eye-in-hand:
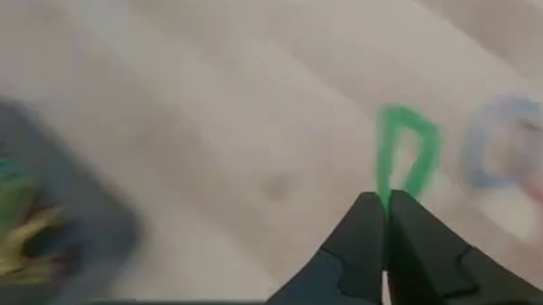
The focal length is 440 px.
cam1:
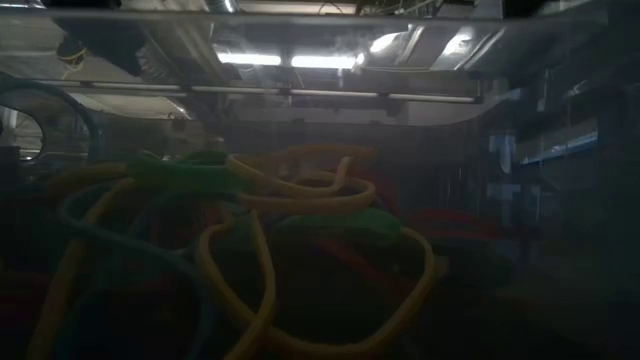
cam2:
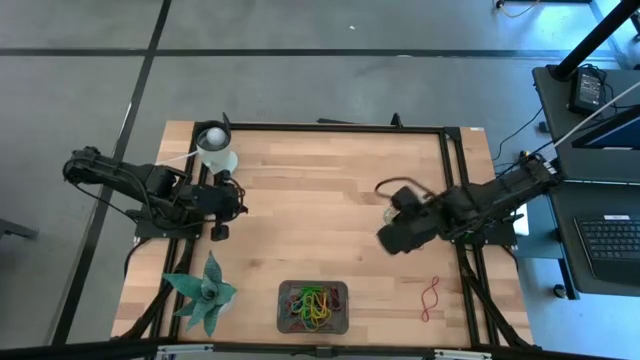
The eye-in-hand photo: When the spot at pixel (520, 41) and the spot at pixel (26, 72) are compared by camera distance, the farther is the spot at pixel (26, 72).
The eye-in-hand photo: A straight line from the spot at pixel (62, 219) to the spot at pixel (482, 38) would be 35.1 cm long.
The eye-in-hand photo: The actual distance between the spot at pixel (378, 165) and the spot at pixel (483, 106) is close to 8.8 cm.
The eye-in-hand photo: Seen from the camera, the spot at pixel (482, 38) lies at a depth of 30.8 cm.
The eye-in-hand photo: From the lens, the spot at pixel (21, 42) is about 40.4 cm away.
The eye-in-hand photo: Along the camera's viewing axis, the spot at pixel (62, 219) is 37.1 cm out.
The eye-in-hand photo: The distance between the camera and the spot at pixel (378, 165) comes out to 32.2 cm.
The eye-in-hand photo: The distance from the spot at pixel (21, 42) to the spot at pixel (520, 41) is 40.3 cm.
